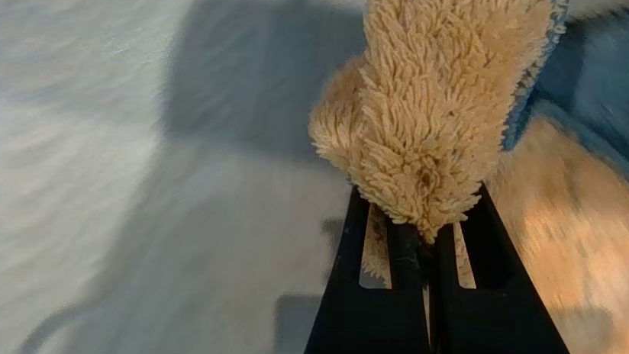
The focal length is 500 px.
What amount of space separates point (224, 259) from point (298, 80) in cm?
7.2

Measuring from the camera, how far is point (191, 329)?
0.193 m

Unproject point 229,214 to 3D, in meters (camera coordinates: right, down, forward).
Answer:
(-0.031, 0.014, 0.190)

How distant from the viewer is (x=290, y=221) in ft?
0.616

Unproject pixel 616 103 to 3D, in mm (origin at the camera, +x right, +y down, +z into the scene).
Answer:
(105, -26, 163)

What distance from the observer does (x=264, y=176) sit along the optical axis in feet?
0.613

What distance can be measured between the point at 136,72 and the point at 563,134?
15.7 cm

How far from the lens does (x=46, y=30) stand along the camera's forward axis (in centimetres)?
19.6

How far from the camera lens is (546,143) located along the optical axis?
163mm

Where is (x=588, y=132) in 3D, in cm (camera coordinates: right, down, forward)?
(9.5, -1.5, 16.4)

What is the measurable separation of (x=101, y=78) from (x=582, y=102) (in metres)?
0.176

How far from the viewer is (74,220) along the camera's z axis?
7.70 inches

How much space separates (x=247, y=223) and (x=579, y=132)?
123mm

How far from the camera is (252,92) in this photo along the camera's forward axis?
18.5 cm

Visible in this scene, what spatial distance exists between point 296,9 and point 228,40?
2.7cm

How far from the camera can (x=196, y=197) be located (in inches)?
7.52

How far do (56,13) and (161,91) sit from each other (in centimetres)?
4.8

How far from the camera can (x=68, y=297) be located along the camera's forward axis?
0.638 ft
